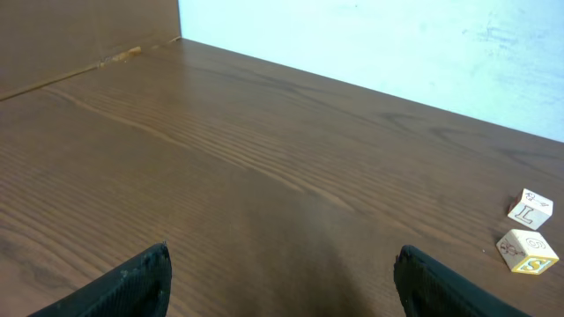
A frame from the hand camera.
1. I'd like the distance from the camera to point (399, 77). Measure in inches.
roughly 21.7 inches
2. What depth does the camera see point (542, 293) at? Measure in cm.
roughly 26.8 centimeters
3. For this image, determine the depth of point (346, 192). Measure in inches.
roughly 13.5 inches
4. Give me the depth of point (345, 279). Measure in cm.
roughly 25.6 centimeters
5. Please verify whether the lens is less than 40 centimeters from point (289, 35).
no
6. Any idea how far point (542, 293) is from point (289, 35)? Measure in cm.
roughly 55.4 centimeters
